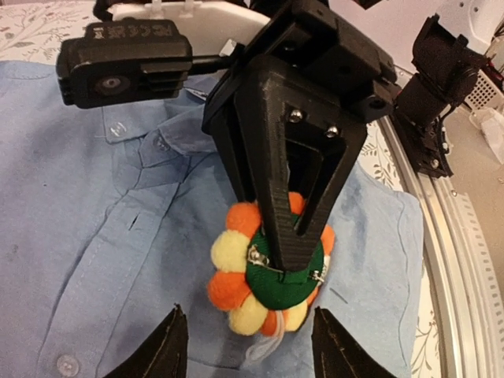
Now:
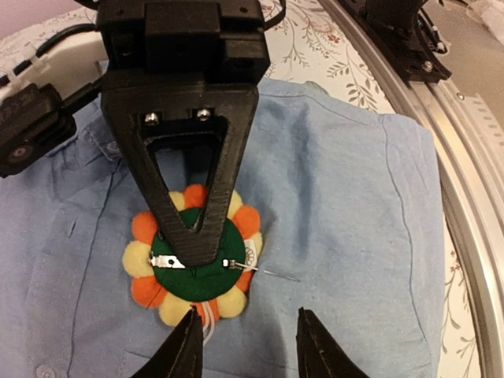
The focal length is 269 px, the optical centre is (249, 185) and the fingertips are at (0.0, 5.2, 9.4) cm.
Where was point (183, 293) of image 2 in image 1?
[265, 297]
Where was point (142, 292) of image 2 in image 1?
[224, 289]
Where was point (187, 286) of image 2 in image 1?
[271, 290]
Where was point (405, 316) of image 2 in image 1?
[394, 346]
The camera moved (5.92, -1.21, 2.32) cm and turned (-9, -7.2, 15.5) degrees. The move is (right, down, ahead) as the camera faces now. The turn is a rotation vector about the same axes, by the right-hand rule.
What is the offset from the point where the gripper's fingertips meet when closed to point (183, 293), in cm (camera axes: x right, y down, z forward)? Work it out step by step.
In image 1: (265, 297)
Lens distortion: noticeable, but triangulation still works here
Without the rotation = (265, 297) rotated by (9, 7.2, -15.5) degrees = (321, 240)
Disparity in x = 321 − 183 = 138 px
Pixels from centre = 321 − 249 = 72 px
Depth = (focal length × move right − pixels from centre × move ahead) / disparity = (269 × 5.92 − 72 × 2.32) / 138 = (1592.48 − 167.04) / 138 = 1425.44 / 138 = 10.3 cm
Right of the camera ≈ -2.7 cm
Down from the camera ≈ 4.5 cm
Offset = (right, down, depth) − fingertips = (-2.7, 4.5, 10.3) − (0.0, 5.2, 9.4) = (-2.7, -0.7, 0.9) cm
Is that point where the fingertips would close? maybe
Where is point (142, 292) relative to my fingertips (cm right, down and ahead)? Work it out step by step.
In image 1: (224, 289)
Lens distortion: too large to triangulate
Depth by eye ≈ 10.3 cm
Right of the camera ≈ -4.6 cm
Down from the camera ≈ 4.6 cm
Offset = (right, down, depth) − fingertips = (-4.6, 4.6, 10.3) − (0.0, 5.2, 9.4) = (-4.6, -0.6, 0.9) cm
Is that point where the fingertips would close? maybe
